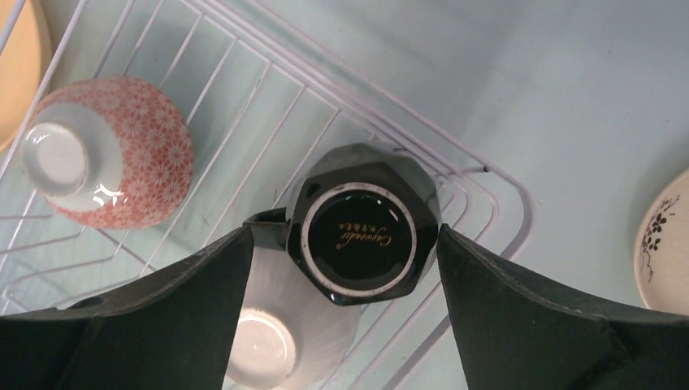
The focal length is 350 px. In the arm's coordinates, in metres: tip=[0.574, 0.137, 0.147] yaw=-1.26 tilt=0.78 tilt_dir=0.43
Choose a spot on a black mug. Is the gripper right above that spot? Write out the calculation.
Black mug: at (355, 227)
Spot straight below the gripper: (343, 234)
Gap right in the picture ≈ 0.006 m
Gap up in the picture ≈ 0.006 m
Picture right, in the arm's axes = (cos(yaw), sin(yaw)) = (cos(-1.26), sin(-1.26)) = (0.306, -0.952)
Picture up, in the arm's axes = (-sin(yaw), cos(yaw)) = (0.952, 0.306)
Move = gap right · picture right + gap up · picture up = 0.006 · (0.306, -0.952) + 0.006 · (0.952, 0.306) = (0.008, -0.004) m
Goal = tip + move = (0.574, 0.137) + (0.008, -0.004) = (0.582, 0.133) m
Distance to move = √(0.008² + (-0.004)²) = 0.009 m
Lined up (within 0.02 m)? 0.009 < 0.02, so yes
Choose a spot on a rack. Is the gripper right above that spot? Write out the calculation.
Rack: at (302, 107)
Spot straight below the gripper: (343, 234)
Gap right in the picture ≈ -0.049 m
Gap up in the picture ≈ 0.070 m
Picture right, in the arm's axes = (cos(yaw), sin(yaw)) = (cos(-1.26), sin(-1.26)) = (0.306, -0.952)
Picture up, in the arm's axes = (-sin(yaw), cos(yaw)) = (0.952, 0.306)
Move = gap right · picture right + gap up · picture up = -0.049 · (0.306, -0.952) + 0.070 · (0.952, 0.306) = (0.052, 0.068) m
Goal = tip + move = (0.574, 0.137) + (0.052, 0.068) = (0.626, 0.205) m
Distance to move = √(0.052² + 0.068²) = 0.086 m
Lined up (within 0.02 m)? 0.086 ≥ 0.02, so no
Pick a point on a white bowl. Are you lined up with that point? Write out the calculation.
White bowl: at (295, 333)
Spot straight below the gripper: (343, 234)
Gap right in the picture ≈ -0.034 m
Gap up in the picture ≈ -0.069 m
Picture right, in the arm's axes = (cos(yaw), sin(yaw)) = (cos(-1.26), sin(-1.26)) = (0.306, -0.952)
Picture up, in the arm's axes = (-sin(yaw), cos(yaw)) = (0.952, 0.306)
Move = gap right · picture right + gap up · picture up = -0.034 · (0.306, -0.952) + (-0.069) · (0.952, 0.306) = (-0.076, 0.011) m
Goal = tip + move = (0.574, 0.137) + (-0.076, 0.011) = (0.498, 0.148) m
Distance to move = √((-0.076)² + 0.011²) = 0.077 m
Lined up (within 0.02 m)? 0.077 ≥ 0.02, so no
